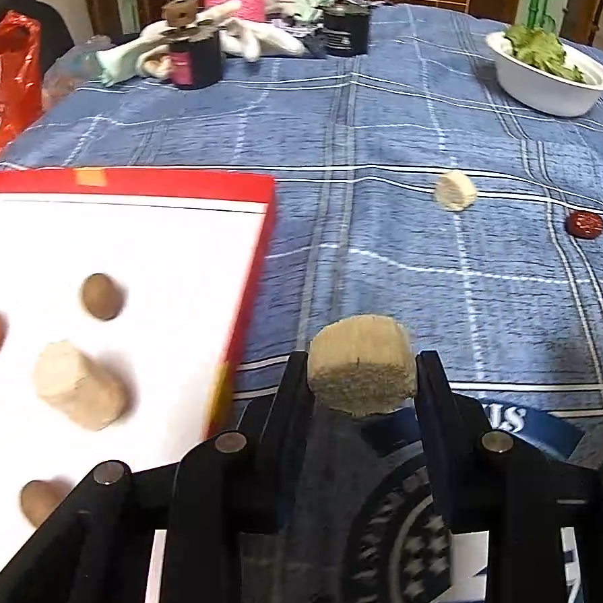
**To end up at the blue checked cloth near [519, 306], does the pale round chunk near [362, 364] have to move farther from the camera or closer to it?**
farther

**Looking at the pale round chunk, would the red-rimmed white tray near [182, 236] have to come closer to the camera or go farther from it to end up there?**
closer

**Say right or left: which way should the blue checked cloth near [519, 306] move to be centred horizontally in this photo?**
left

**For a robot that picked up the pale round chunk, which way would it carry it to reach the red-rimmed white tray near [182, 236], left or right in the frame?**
left

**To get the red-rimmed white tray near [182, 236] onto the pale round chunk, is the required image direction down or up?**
down

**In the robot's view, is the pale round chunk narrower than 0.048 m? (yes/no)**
Yes.

